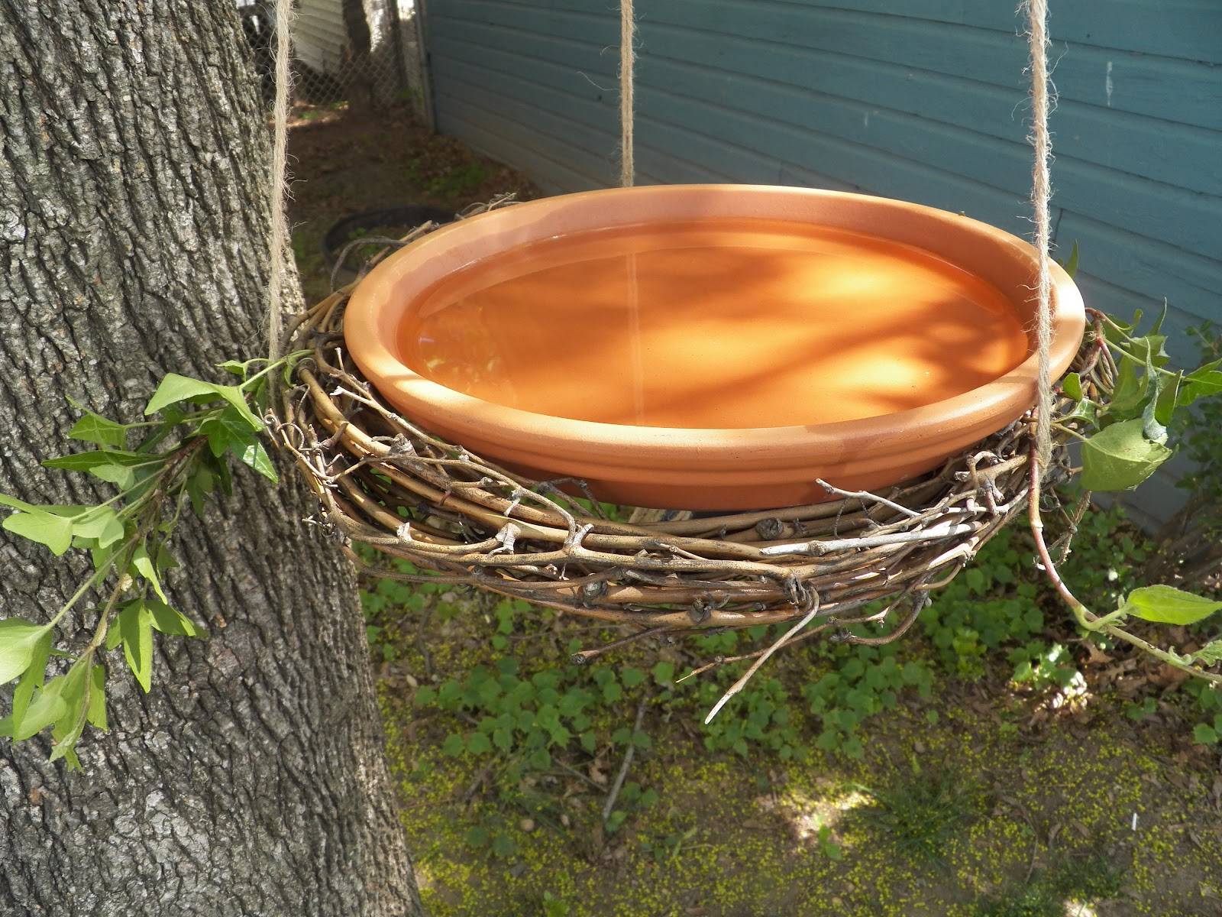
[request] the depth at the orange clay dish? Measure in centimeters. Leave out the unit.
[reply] 68.0
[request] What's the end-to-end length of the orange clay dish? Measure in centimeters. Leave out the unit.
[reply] 37.4
